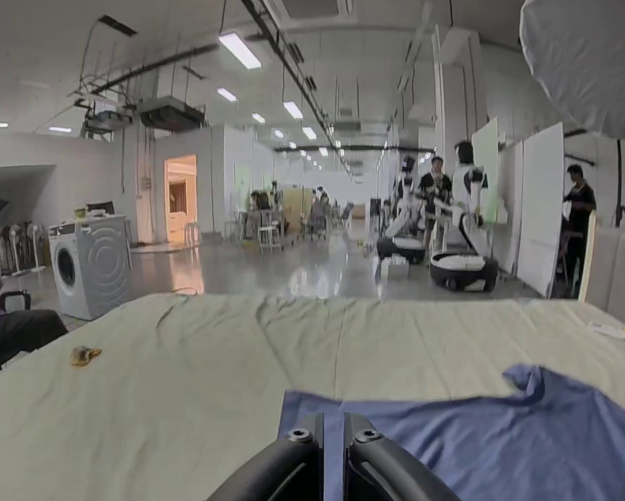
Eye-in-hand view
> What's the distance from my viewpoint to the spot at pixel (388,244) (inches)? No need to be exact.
157 inches
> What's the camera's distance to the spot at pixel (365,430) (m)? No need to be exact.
0.08 meters
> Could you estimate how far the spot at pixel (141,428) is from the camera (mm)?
368 millimeters
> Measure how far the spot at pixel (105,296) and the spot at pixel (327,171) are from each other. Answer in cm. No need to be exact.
636 centimeters
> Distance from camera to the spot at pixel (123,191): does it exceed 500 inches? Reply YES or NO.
NO
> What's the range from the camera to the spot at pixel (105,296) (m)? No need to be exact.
2.09 meters
